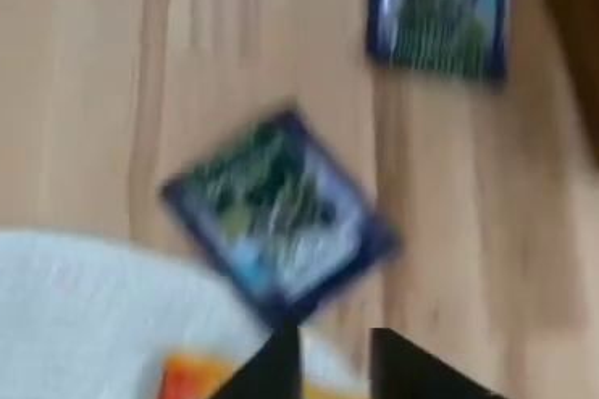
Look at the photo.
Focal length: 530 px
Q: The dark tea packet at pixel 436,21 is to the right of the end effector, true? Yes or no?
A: yes
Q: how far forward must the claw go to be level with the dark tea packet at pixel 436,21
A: 6.4 inches
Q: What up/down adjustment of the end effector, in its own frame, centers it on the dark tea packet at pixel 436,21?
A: up 2.9 inches
